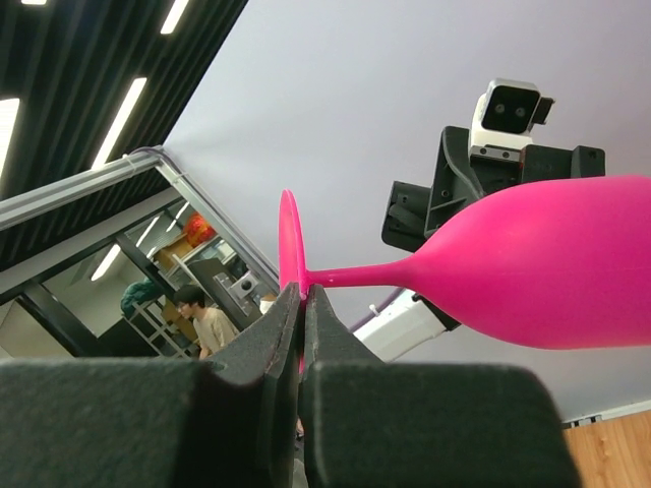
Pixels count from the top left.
Q1. Give the 3D distance separating point (x=422, y=142) and point (x=125, y=92). Measure in mm.
A1. That's roughly 2836 millimetres.

Q2. Could you estimate how far point (x=616, y=47) is from the camera in mm?
A2. 500 millimetres or so.

Q3. What's the range from the camera to point (x=279, y=143) in mm?
A3. I'd say 758 millimetres.

Q4. Distance of point (x=497, y=107) from the lens in mm?
A4. 355 millimetres.

